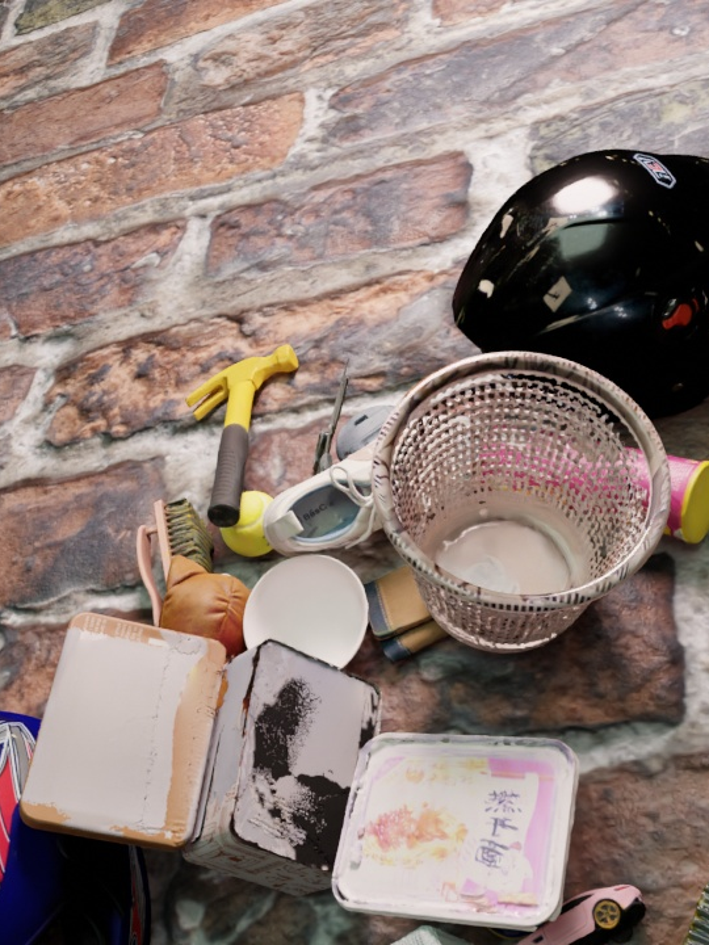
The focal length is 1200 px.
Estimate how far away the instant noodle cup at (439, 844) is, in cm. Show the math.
Edge pixels: (339, 836), (571, 836)
True size across the view ≈ 16.9 cm
Size in pixels = 571 - 339 = 232 px
Distance from the camera = focal length · true size / size in pixels = 1200 · 16.9 / 232 = 87.4 cm
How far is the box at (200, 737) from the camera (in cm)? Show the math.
Edge pixels: (45, 705), (352, 785)
True size across the view ≈ 25.3 cm
Size in pixels = √((352 - 45)² + (785 - 705)²) = 317 px
Distance from the camera = focal length · true size / size in pixels = 1200 · 25.3 / 317 = 95.8 cm
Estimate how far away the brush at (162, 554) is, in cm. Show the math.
Edge pixels: (185, 498), (158, 626)
True size across the view ≈ 13.2 cm
Size in pixels = √((185 - 158)² + (626 - 498)²) = 131 px
Distance from the camera = focal length · true size / size in pixels = 1200 · 13.2 / 131 = 120.9 cm
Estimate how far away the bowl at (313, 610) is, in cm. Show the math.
Edge pixels: (244, 612), (369, 612)
True size across the view ≈ 11.4 cm
Size in pixels = 369 - 244 = 125 px
Distance from the camera = focal length · true size / size in pixels = 1200 · 11.4 / 125 = 109.4 cm
